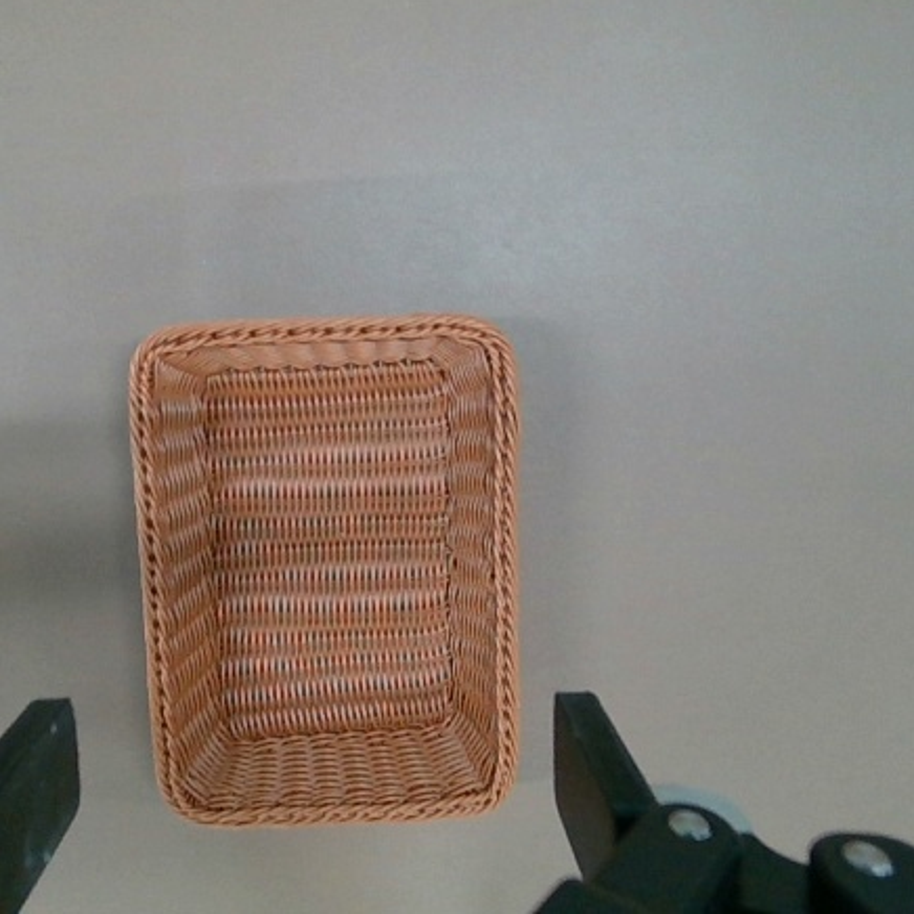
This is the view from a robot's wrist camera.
> Is the gripper going to be short of the basket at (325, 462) even after moving 230 mm in the direction it points? Answer yes or no.
yes
